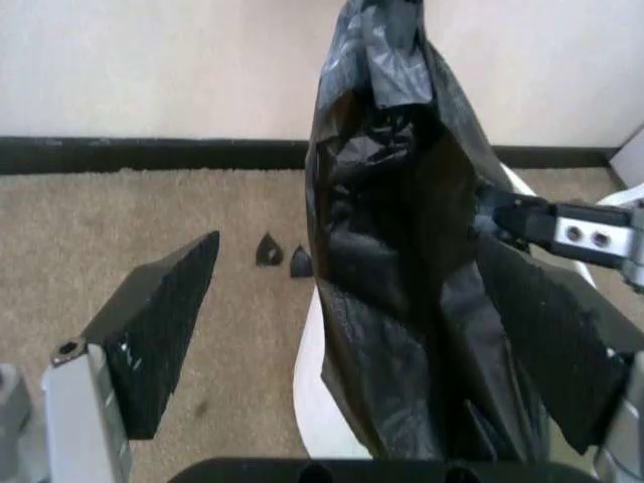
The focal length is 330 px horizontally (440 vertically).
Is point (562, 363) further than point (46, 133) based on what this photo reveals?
No

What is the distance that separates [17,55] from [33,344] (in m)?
0.266

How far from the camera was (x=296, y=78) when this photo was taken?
0.505 meters

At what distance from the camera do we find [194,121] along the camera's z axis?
20.10 inches

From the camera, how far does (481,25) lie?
0.510m

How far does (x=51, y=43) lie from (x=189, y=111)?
16.8cm

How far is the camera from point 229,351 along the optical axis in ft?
1.506

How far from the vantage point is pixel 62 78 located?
42.1cm

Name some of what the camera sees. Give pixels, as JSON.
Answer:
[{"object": "bag", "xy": [403, 262]}]

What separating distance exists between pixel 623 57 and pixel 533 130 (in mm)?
168

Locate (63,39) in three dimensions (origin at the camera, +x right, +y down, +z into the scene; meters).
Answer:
(-0.311, -0.188, 0.391)

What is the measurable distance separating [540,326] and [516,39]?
597mm

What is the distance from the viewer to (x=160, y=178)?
545 mm

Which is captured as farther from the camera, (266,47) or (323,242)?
(266,47)

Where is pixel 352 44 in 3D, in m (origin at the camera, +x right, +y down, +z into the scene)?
(0.023, -0.104, 0.223)

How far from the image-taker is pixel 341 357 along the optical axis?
0.199 meters

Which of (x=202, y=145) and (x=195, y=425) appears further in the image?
(x=202, y=145)

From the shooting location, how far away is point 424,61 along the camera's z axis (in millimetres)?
207
